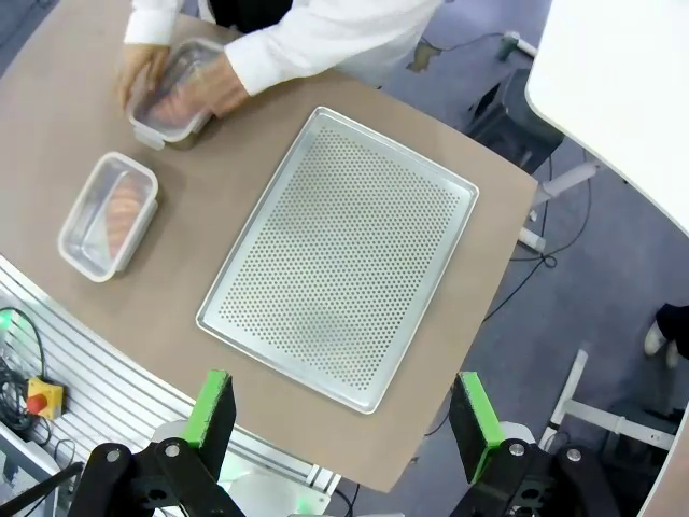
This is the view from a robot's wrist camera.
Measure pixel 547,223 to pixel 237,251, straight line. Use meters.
1.45
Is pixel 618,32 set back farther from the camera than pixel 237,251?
Yes.
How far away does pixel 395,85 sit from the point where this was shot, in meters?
1.60
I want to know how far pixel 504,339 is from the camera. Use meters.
1.50
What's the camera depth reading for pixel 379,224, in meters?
0.61
